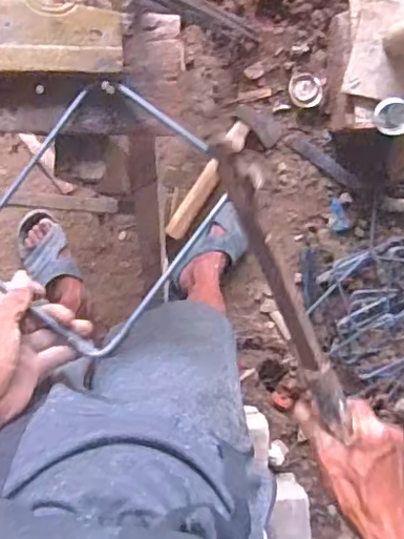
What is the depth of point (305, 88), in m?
1.32
